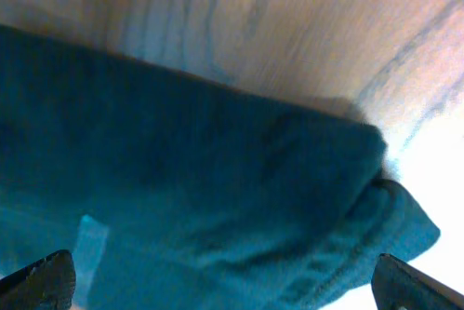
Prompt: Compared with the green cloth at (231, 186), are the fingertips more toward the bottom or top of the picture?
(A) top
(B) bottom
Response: (B) bottom

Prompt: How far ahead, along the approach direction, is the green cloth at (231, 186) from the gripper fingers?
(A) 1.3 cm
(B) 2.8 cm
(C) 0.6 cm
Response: (B) 2.8 cm

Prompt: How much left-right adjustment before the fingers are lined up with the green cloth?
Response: Right 0.3 cm

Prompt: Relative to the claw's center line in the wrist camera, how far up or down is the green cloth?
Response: Up 1.7 cm

